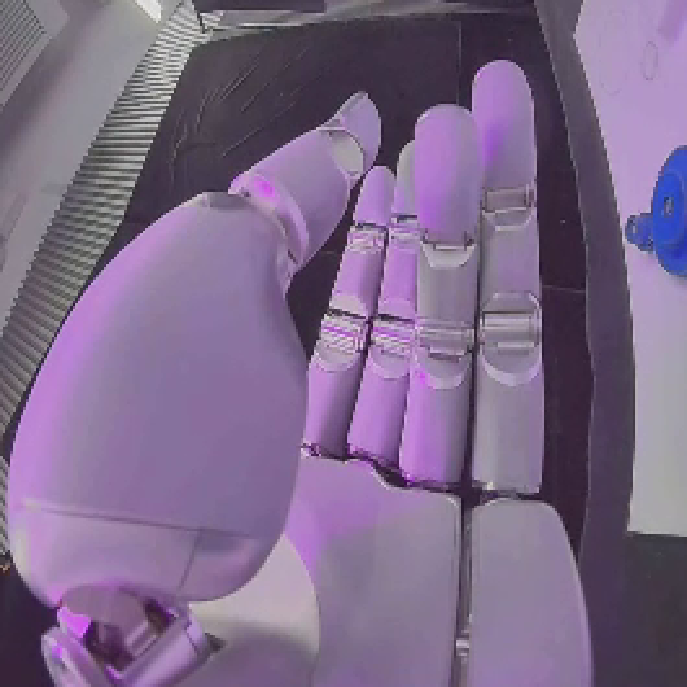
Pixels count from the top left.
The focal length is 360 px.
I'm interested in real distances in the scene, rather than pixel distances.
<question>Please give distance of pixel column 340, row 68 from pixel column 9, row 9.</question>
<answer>The distance is about 155.9 centimetres.</answer>
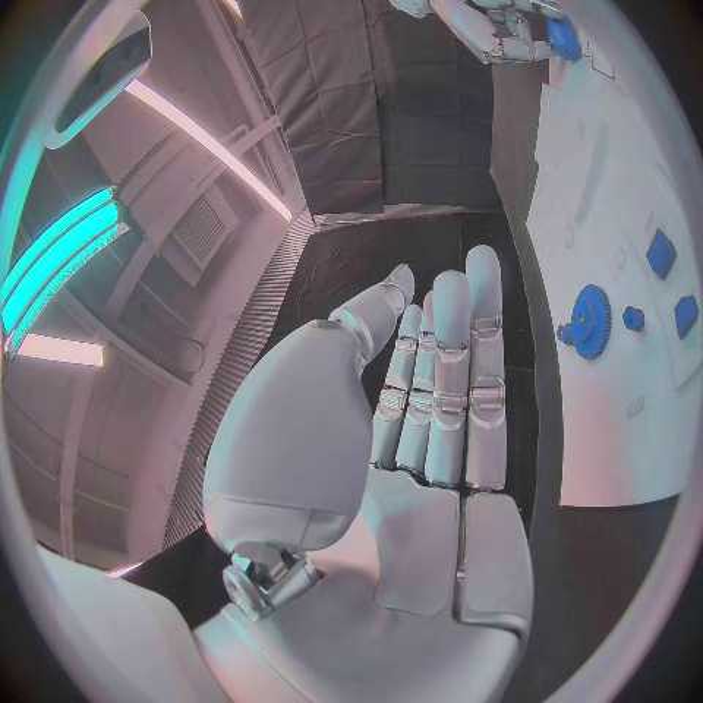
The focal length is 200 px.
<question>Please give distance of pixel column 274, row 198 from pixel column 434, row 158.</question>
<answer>The distance is about 123.5 centimetres.</answer>
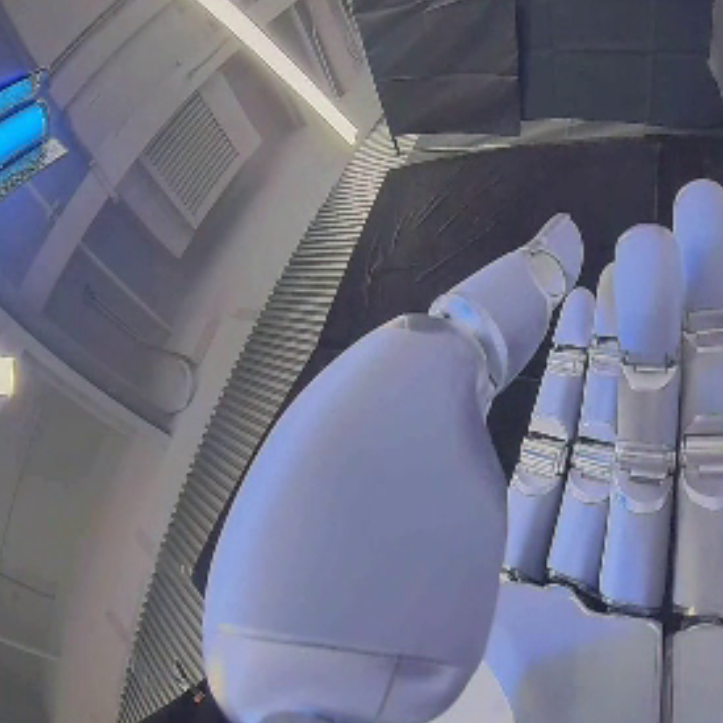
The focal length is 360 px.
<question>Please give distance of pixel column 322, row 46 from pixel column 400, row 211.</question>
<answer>The distance is about 166.2 centimetres.</answer>
